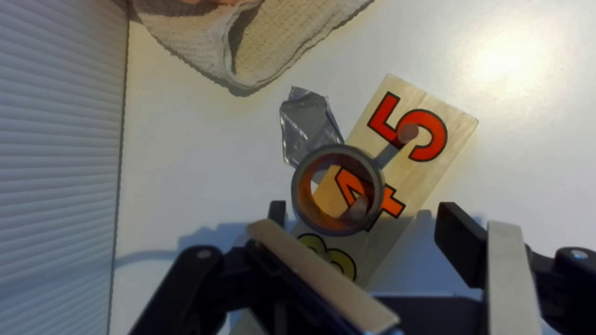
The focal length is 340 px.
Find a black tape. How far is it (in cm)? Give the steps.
Location: (309, 201)
Edge pixels: (331, 236), (342, 144)
Size in the image = √((342 - 331)² + (236 - 144)²) = 93 px
Actual size ≈ 4.9 cm
Distance from the camera = focal length × actual size / size in the image = 340 × 4.9 / 93 = 17.9 cm
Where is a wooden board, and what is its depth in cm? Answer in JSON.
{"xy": [413, 189], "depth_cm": 18.8}
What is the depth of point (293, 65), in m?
0.213
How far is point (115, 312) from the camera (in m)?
0.255
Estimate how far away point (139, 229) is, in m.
0.246
